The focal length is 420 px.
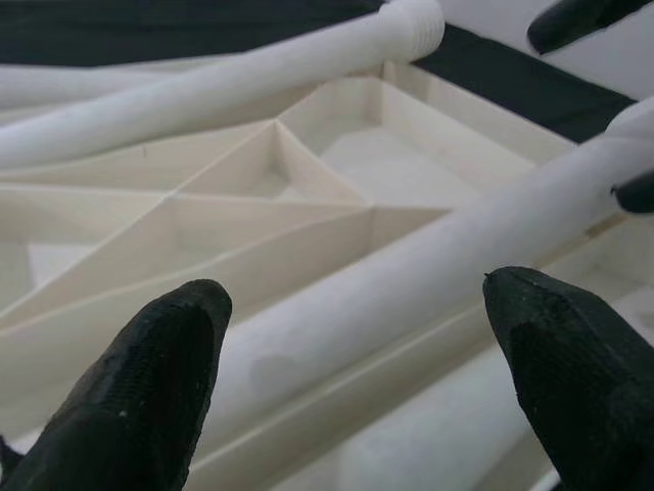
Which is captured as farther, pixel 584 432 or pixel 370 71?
pixel 370 71

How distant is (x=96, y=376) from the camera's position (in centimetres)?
6.1

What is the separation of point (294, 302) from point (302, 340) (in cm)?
1.4

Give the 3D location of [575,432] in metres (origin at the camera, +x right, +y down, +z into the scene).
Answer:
(0.038, 0.029, 0.065)

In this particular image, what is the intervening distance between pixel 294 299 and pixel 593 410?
0.320 ft

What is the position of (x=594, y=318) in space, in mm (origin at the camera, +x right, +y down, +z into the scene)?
(43, 12, 68)

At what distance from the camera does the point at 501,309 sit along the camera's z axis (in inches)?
3.57

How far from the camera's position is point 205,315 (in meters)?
0.083

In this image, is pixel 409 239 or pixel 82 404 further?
pixel 409 239

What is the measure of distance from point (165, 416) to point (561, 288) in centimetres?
7.2

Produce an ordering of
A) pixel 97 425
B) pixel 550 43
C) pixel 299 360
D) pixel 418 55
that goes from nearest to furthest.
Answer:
pixel 97 425 → pixel 299 360 → pixel 550 43 → pixel 418 55

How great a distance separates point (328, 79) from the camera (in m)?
0.290

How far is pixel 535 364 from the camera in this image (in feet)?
0.245

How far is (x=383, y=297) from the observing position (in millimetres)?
146

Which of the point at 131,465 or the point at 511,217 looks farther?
the point at 511,217

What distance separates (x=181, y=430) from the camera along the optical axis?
7.0cm

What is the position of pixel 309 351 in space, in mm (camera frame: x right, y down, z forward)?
(-7, 34, 133)

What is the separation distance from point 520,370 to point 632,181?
0.392 feet

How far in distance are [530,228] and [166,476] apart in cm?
15.6

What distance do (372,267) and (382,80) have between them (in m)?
0.210

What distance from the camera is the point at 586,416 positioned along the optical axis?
0.063 meters

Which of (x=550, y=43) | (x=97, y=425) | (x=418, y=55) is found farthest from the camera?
(x=418, y=55)

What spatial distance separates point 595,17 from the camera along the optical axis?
179mm
